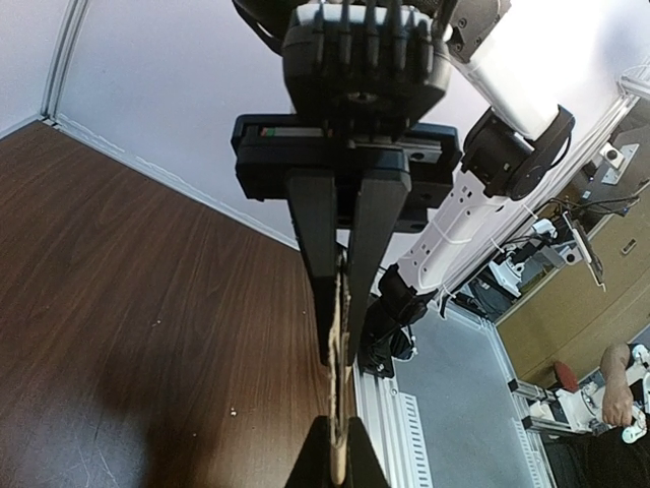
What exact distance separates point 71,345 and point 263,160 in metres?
0.291

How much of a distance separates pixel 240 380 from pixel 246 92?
437 mm

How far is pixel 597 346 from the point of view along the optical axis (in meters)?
1.937

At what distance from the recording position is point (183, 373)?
0.336m

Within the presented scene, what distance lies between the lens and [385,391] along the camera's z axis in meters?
0.503

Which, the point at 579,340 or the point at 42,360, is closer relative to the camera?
the point at 42,360

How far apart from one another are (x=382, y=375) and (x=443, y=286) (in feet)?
1.184

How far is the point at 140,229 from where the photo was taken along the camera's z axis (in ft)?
1.412

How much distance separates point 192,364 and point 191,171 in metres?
0.373

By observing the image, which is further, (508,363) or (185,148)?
(508,363)

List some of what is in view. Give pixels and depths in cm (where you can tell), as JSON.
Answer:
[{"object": "paper box", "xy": [339, 407]}, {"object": "grey floor", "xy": [447, 386], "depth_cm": 62.0}]

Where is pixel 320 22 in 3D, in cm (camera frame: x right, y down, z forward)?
(-0.4, -6.9, 8.7)

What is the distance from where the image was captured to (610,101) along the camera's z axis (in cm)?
52.1

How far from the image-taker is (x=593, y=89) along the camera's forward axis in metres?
0.509

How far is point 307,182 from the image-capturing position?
0.465 ft

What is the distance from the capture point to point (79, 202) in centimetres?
37.8

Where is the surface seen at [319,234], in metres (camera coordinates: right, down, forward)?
(-0.006, -0.008, 0.140)
